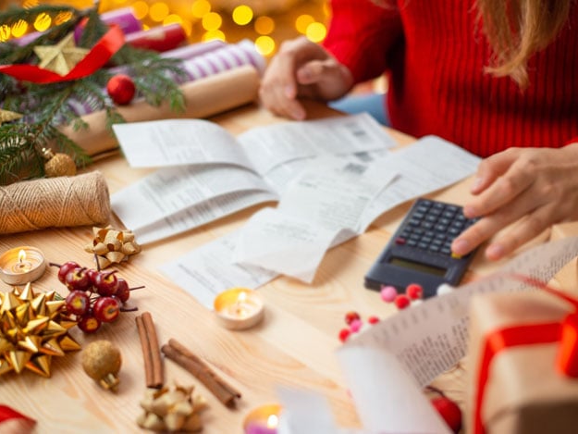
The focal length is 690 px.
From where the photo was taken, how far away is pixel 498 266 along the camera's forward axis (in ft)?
2.69

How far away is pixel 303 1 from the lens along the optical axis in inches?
106

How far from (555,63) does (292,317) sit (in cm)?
67

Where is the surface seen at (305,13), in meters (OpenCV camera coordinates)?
(0.07, -0.80, 2.71)

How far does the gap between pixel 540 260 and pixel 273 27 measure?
225cm

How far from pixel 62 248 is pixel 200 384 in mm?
327

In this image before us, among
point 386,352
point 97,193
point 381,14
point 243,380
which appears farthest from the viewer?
point 381,14

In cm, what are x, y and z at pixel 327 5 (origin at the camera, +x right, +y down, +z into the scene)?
(15, -82, 268)

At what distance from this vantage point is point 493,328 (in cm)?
46

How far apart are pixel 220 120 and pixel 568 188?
605 mm

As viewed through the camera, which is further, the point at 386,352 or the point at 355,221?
the point at 355,221

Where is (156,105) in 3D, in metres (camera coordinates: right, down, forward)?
(-0.22, -0.18, 1.15)

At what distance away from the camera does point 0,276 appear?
0.83m

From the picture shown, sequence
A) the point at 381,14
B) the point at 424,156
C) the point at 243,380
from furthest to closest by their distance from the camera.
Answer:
1. the point at 381,14
2. the point at 424,156
3. the point at 243,380

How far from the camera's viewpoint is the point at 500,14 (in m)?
1.07

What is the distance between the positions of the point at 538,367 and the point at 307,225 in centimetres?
50

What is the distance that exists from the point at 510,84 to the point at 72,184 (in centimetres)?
73

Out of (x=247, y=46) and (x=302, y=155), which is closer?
(x=302, y=155)

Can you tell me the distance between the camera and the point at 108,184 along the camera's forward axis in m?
1.03

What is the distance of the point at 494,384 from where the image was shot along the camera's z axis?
1.46ft

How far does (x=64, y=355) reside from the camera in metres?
0.71

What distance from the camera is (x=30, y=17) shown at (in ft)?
3.92

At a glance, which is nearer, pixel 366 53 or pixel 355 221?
pixel 355 221
